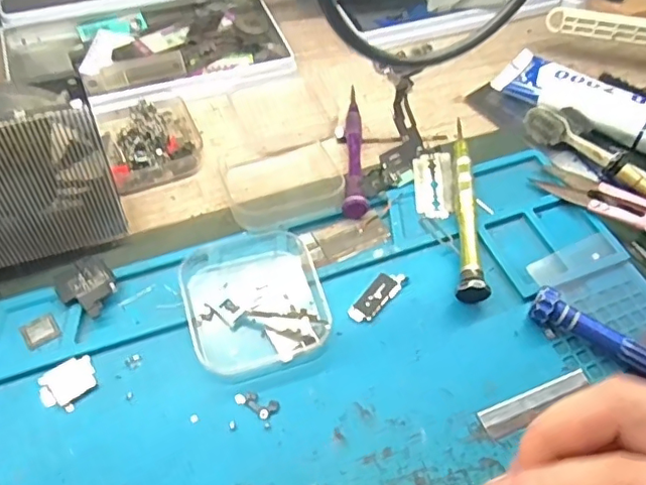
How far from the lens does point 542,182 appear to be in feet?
1.085

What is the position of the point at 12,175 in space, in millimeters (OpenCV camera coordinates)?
(-132, -28, 244)

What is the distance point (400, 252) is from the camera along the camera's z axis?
29.5cm

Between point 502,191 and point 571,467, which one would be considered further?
point 502,191

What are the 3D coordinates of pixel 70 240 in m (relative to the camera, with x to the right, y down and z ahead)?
(-0.126, -0.001, 0.284)

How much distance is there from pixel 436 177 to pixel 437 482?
0.544 feet

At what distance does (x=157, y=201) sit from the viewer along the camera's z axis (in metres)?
0.319

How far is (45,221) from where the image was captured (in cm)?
26.9

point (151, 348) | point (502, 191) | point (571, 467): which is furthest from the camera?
point (502, 191)

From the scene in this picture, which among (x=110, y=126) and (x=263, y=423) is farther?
(x=110, y=126)

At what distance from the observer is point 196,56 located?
1.256 feet

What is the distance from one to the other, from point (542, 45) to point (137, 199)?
0.306m

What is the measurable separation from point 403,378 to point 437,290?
5.2cm

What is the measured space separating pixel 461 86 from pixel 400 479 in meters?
0.264

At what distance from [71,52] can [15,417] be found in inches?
9.83

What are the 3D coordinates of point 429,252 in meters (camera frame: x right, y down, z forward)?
(0.056, 0.005, 0.298)

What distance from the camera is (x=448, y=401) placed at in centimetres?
25.2

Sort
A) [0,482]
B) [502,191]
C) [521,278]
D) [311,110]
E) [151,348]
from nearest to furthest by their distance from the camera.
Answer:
[0,482] → [151,348] → [521,278] → [502,191] → [311,110]

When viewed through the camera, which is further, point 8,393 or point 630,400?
point 8,393

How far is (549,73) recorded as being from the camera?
0.370 metres

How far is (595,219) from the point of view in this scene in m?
0.312

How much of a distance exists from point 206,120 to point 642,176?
0.258 m

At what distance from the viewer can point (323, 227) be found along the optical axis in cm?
30.5
